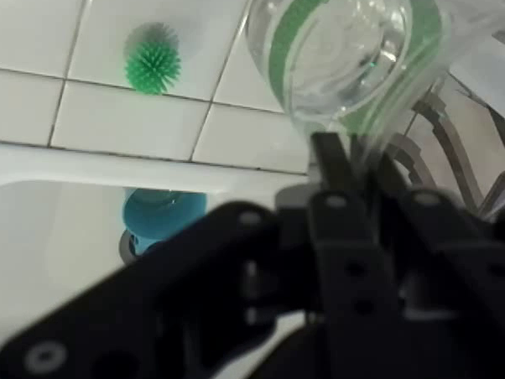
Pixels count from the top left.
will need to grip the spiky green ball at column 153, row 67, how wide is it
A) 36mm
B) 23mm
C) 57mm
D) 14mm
A
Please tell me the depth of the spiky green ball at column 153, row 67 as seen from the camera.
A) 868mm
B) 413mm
B
